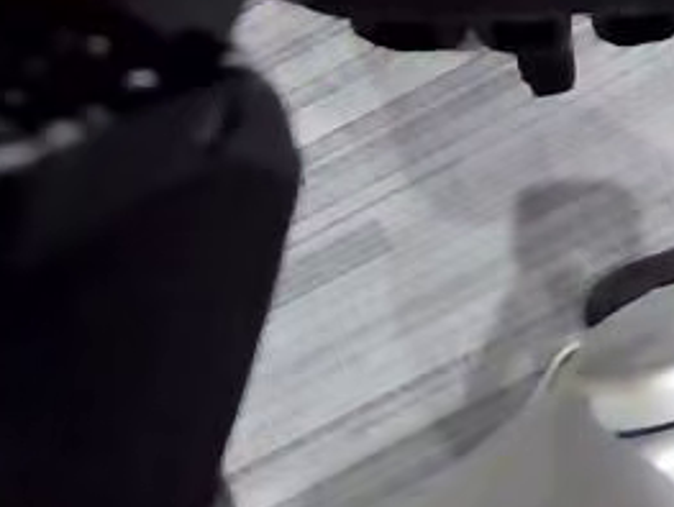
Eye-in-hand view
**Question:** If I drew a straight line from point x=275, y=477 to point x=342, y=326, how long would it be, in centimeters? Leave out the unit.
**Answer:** 14.0

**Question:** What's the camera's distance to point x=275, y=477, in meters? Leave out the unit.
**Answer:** 0.699

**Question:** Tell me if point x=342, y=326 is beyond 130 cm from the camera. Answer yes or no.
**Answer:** no

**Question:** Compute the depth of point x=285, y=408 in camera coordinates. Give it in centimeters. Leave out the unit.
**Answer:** 69.2

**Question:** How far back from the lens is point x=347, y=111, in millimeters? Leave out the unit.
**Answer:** 657

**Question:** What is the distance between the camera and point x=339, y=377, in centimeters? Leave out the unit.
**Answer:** 67.4

